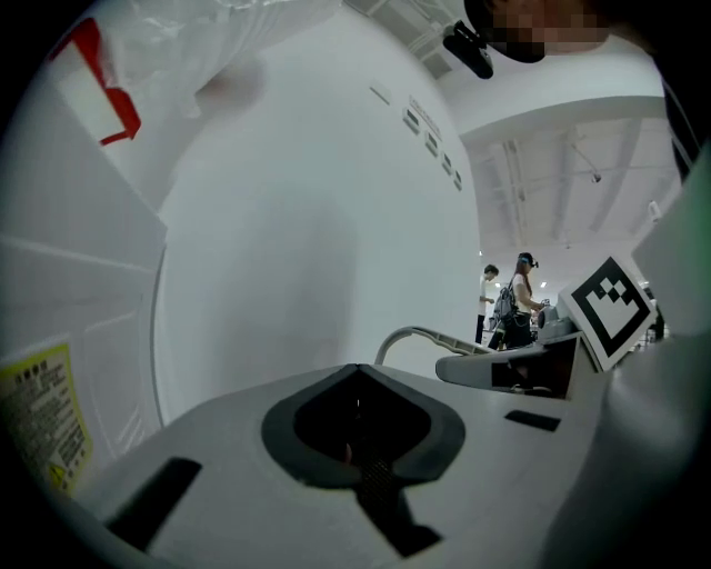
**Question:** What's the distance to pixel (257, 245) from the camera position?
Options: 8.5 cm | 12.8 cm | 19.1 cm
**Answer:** 19.1 cm

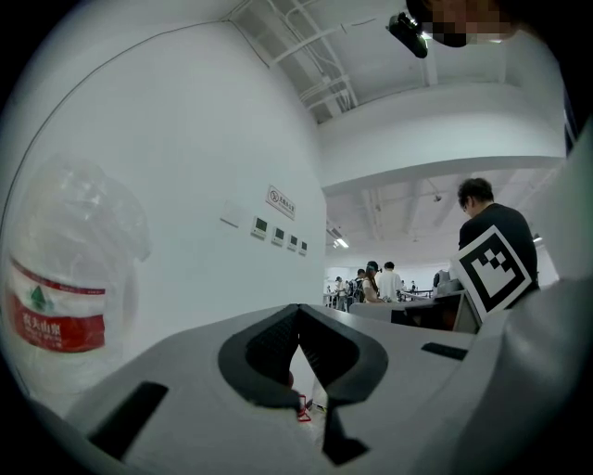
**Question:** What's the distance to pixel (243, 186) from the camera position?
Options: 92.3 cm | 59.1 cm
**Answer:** 59.1 cm

